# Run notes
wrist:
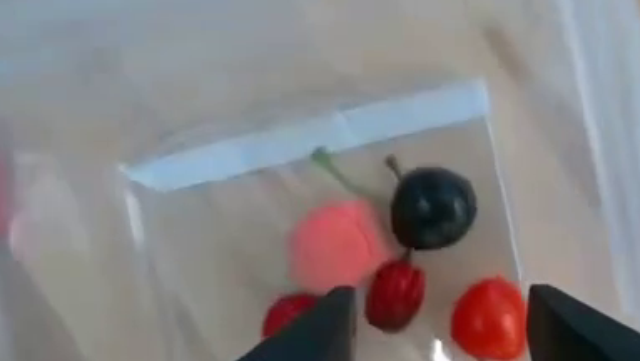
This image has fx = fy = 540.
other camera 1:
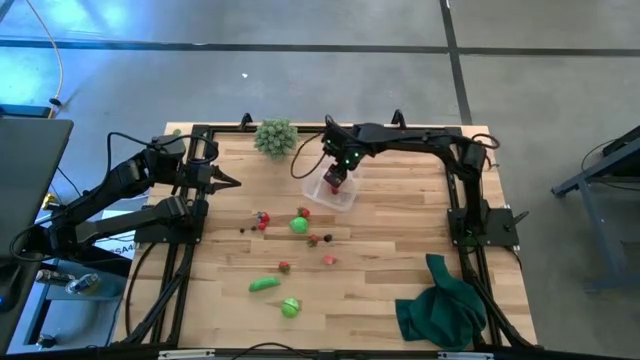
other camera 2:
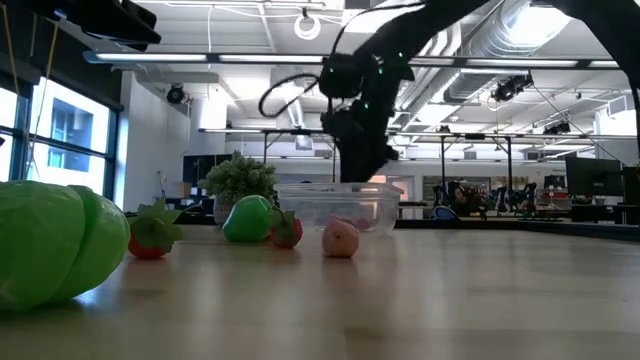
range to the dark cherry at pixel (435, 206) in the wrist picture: 15.1 centimeters.
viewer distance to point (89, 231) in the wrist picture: 19.4 centimeters.
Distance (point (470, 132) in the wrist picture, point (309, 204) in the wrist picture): 5.5 centimeters.
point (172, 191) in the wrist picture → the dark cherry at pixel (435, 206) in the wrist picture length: 8.8 centimeters.
